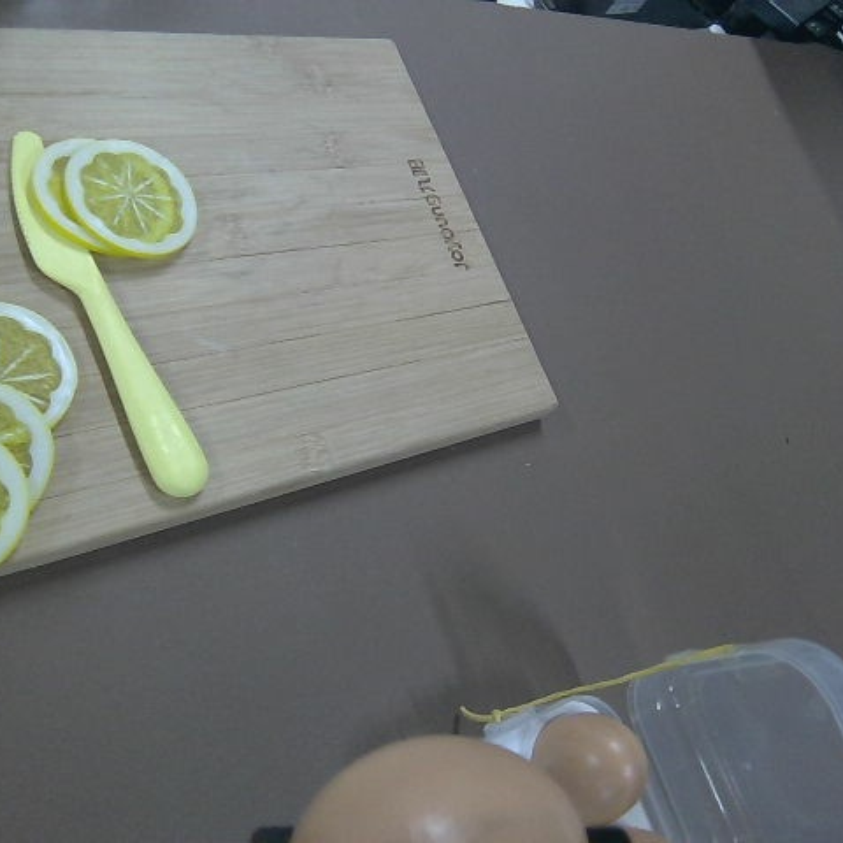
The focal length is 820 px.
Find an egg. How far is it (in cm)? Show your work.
Location: (438, 789)
Edge pixels: (322, 789), (559, 789)
Size in the image = 559 - 322 = 237 px
Physical size: about 4.5 cm
Distance = focal length * physical size / size in the image = 820 * 4.5 / 237 = 15.6 cm
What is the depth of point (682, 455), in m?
0.474
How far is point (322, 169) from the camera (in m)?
0.415
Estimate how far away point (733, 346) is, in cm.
53.4
